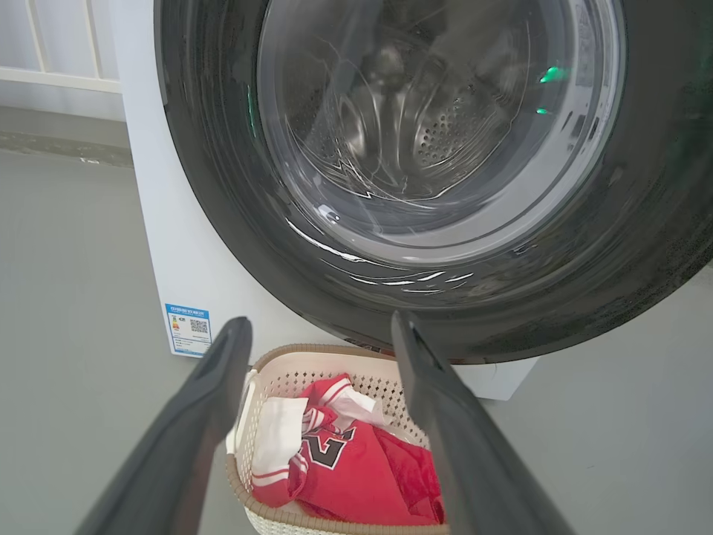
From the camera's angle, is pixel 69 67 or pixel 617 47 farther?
pixel 69 67

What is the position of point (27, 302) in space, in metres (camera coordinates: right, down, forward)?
(-0.587, 0.064, 0.589)

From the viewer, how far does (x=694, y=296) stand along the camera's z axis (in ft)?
3.400

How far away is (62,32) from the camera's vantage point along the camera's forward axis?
84.1cm

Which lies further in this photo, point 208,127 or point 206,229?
point 206,229

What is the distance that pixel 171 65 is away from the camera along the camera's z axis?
0.308m

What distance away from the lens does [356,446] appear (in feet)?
1.439

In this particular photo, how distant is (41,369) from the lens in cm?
50.6

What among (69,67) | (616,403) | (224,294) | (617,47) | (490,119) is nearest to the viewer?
(617,47)

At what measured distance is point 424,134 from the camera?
38.3 centimetres

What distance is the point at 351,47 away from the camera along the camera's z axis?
0.334 meters

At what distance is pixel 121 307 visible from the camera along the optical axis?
0.635 m

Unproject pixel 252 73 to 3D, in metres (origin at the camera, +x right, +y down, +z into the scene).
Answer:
(-0.100, -0.188, 0.335)

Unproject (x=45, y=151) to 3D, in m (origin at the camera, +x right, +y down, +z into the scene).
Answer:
(-0.910, -0.341, 0.961)

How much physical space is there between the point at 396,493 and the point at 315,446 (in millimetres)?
112

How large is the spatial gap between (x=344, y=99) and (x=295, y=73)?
0.181 ft

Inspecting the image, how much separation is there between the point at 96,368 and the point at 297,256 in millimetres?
390

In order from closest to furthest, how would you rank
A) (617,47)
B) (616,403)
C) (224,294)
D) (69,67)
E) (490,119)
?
(617,47) < (490,119) < (224,294) < (616,403) < (69,67)

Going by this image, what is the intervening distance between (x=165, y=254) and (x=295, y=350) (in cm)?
21.1

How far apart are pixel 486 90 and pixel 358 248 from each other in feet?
0.676

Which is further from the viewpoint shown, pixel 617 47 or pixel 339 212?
pixel 339 212

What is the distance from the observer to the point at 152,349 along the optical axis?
0.576 meters

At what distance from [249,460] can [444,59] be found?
467mm
